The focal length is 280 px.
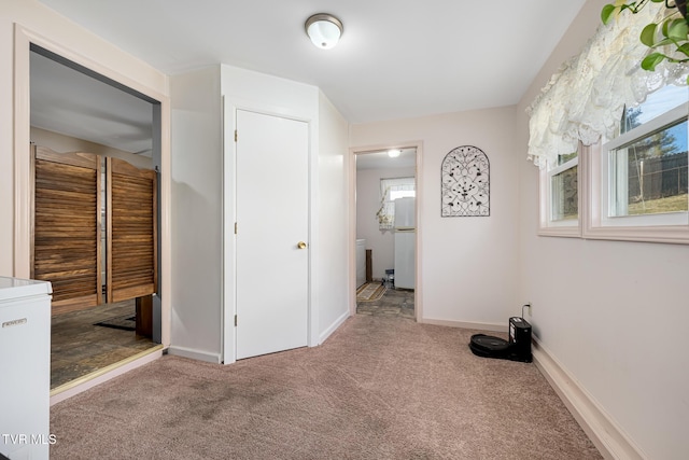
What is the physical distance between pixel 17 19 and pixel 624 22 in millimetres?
2979

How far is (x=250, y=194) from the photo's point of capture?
90.0 inches

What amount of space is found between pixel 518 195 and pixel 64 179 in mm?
3769

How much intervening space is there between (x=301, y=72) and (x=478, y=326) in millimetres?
3050

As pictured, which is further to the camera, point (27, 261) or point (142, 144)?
point (142, 144)

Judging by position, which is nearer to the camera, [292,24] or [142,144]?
[292,24]

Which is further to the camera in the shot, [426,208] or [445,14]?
[426,208]

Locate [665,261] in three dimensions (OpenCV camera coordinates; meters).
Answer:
(1.21, 0.12, 1.03)

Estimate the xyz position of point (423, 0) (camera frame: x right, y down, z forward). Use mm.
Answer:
(448, -1299, 1558)

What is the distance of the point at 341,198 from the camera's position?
321cm

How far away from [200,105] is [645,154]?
285cm

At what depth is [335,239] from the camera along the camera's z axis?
9.82 ft

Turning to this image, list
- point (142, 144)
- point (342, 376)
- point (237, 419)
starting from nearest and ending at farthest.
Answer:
1. point (237, 419)
2. point (342, 376)
3. point (142, 144)

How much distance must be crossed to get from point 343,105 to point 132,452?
3056 mm

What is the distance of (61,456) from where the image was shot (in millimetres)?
1287

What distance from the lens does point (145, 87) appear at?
86.4 inches

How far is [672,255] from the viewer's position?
1.00 m

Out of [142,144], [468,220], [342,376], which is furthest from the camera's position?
[142,144]

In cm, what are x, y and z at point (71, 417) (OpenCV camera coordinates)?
(-154, 106, 155)

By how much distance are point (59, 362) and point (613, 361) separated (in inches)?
139

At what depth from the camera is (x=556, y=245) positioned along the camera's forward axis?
6.50ft

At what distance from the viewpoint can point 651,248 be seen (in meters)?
1.09

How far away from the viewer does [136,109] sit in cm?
301
